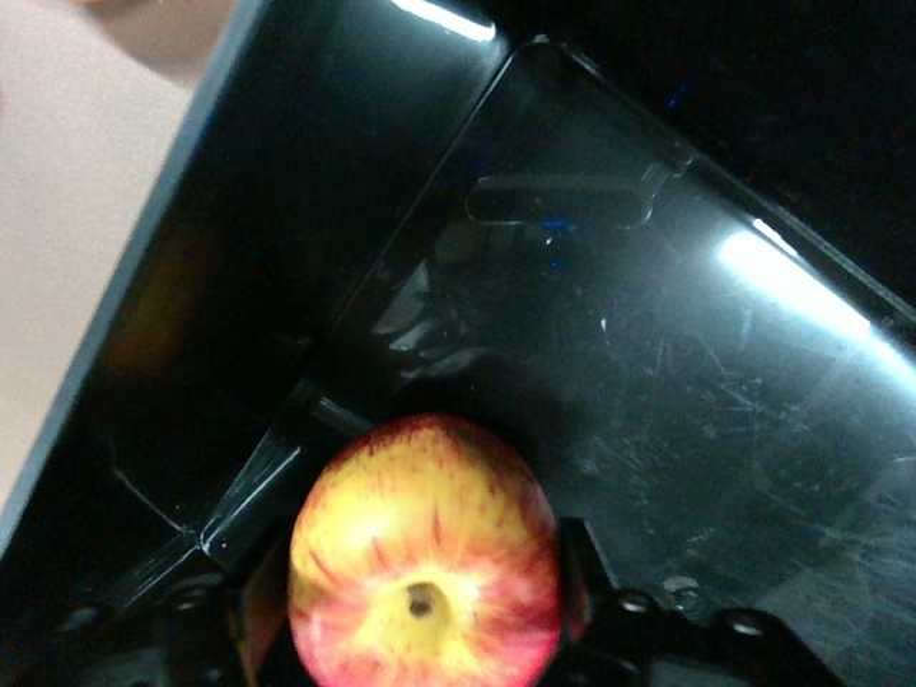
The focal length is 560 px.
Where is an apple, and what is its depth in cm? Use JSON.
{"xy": [424, 566], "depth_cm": 12.3}
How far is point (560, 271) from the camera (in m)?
0.162
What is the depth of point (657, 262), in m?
0.157
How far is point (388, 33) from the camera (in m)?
0.092
